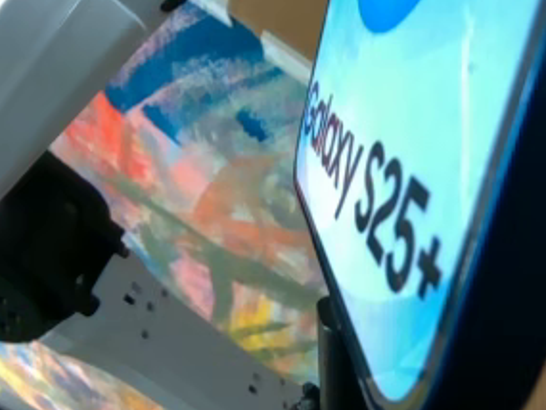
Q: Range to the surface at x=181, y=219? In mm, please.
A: ~1215mm
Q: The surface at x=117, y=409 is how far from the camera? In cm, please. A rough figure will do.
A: ~166cm
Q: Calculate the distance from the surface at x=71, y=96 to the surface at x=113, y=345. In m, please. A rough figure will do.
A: ~0.17m
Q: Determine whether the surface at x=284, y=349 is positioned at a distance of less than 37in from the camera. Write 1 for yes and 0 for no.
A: 0
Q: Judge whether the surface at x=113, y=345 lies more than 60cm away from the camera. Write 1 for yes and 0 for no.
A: 0
